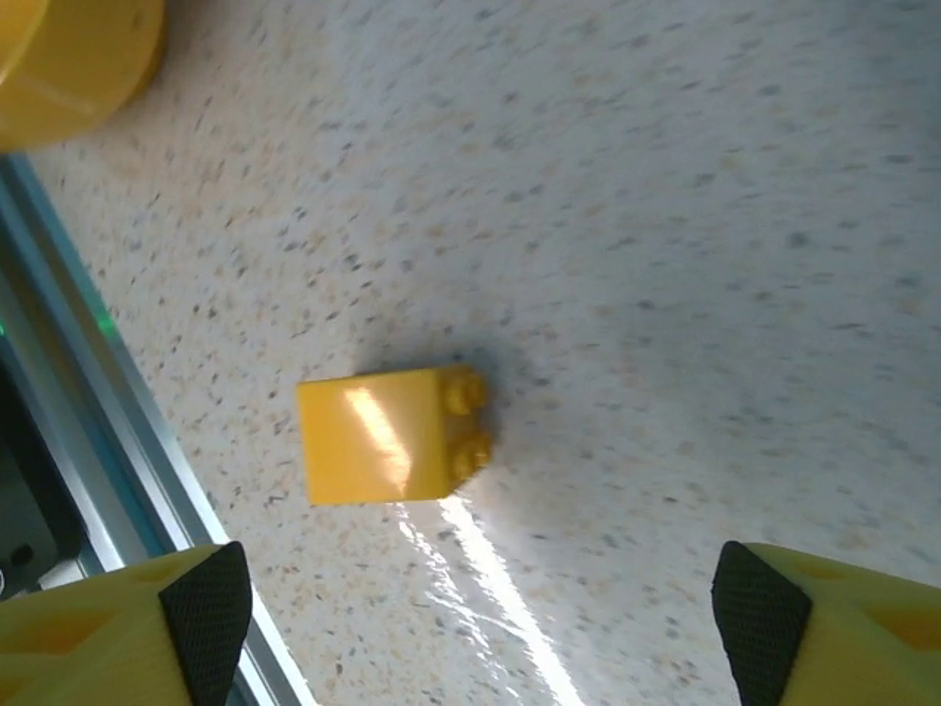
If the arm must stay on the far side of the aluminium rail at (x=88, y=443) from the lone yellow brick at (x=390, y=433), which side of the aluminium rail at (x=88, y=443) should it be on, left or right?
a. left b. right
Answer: a. left
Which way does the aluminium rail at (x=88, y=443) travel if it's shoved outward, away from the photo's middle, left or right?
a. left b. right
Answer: a. left
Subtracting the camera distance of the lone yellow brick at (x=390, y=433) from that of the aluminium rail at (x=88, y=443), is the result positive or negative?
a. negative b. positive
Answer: b. positive
